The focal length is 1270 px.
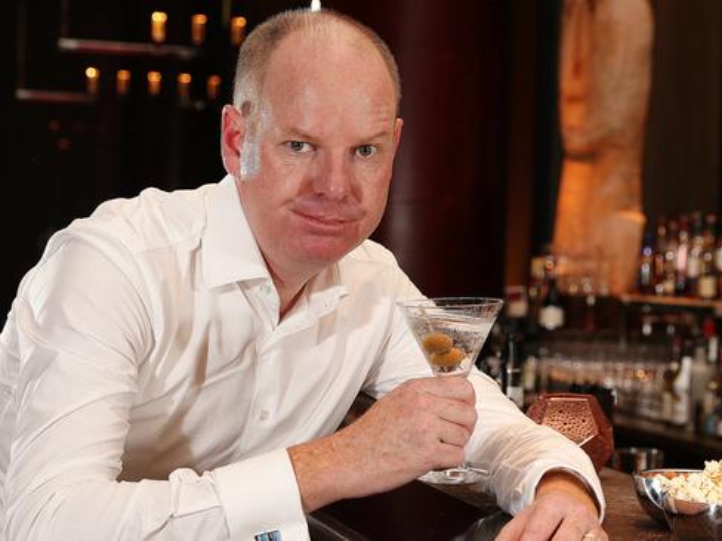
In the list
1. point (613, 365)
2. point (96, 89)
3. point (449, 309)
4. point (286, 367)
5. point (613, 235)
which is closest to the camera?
point (449, 309)

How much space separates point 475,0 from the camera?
530 cm

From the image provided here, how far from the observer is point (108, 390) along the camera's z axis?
5.66 ft

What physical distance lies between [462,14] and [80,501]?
3.99 m

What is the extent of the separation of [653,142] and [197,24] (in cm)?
274

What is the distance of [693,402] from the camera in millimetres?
4974

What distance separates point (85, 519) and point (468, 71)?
395 centimetres

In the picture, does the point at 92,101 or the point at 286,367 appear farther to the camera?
the point at 92,101

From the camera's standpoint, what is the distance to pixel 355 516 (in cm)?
193

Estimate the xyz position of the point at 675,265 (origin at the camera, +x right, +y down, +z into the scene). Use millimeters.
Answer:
(1393, -23, 5593)

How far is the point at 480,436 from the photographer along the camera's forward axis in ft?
6.80

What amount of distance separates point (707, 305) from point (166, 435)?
12.0 feet

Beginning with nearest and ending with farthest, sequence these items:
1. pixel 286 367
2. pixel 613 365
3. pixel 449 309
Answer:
pixel 449 309
pixel 286 367
pixel 613 365

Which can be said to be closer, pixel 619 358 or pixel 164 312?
pixel 164 312

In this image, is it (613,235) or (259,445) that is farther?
(613,235)

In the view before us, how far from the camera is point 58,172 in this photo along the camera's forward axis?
8.59m

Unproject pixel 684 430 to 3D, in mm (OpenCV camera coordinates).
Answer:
(1241, 616, 4842)

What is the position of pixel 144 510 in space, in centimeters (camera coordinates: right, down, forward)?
(-28, 31, 162)

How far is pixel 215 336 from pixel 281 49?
0.46m

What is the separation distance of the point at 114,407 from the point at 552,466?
2.04 ft

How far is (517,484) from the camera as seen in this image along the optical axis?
5.98ft

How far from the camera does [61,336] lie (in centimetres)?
174

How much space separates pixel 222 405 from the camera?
204cm
